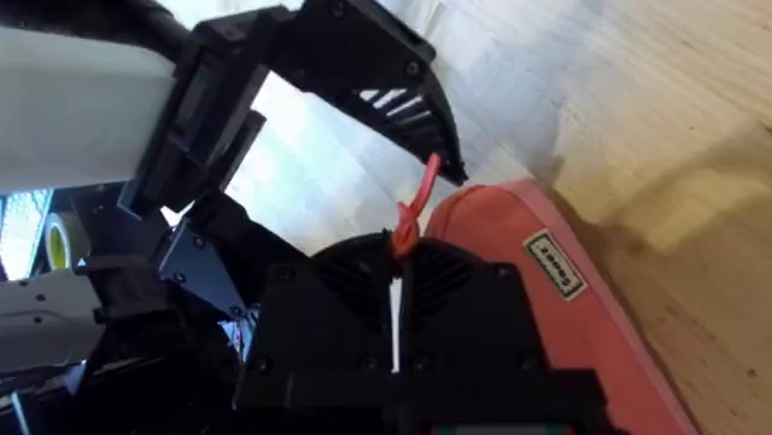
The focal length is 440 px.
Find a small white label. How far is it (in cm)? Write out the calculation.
Position in the image: (539, 243)
Edge pixels: (533, 234), (578, 292)
Span in pixels = sqrt((578 - 533)**2 + (292 - 234)**2) = 73 px
Actual span ~ 3.8 cm
Depth = focal length * actual span / span in pixels = 440 * 3.8 / 73 = 22.9 cm
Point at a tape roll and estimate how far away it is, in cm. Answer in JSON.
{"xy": [68, 247], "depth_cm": 67.8}
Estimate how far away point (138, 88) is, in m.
0.17
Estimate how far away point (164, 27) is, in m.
0.19
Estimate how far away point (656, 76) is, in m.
0.24
